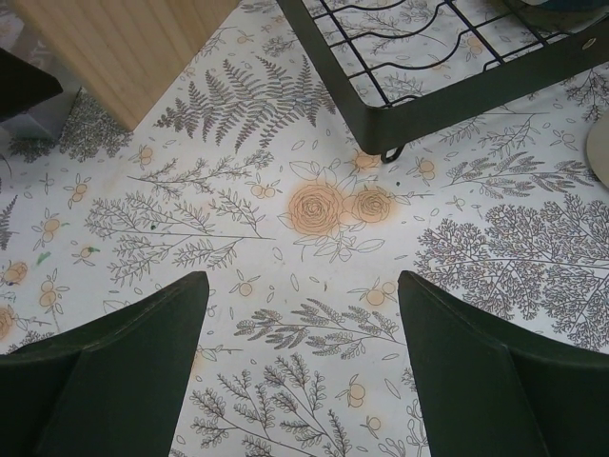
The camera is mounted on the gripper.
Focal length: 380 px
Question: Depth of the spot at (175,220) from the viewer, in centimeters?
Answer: 28.7 centimeters

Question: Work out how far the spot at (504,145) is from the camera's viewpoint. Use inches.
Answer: 10.9 inches

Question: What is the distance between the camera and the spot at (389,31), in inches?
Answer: 12.8 inches

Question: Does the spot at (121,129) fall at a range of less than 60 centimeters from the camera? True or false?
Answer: true

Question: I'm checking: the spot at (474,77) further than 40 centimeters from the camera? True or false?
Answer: false

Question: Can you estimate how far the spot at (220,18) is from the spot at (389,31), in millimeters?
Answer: 160 millimeters

